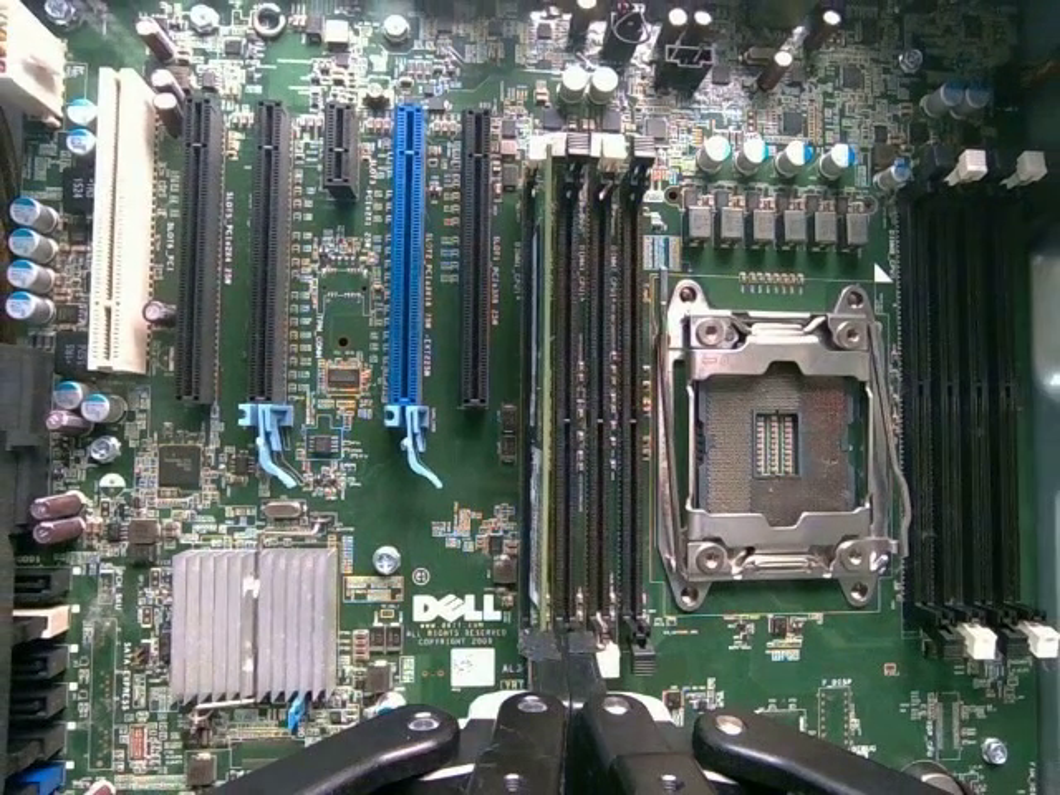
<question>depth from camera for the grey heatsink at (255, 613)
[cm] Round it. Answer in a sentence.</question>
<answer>In camera coordinates, the grey heatsink at (255, 613) has a depth of 19 cm.</answer>
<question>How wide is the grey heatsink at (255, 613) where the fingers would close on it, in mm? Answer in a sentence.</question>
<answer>The estimated width of the grey heatsink at (255, 613) is 46 mm.</answer>
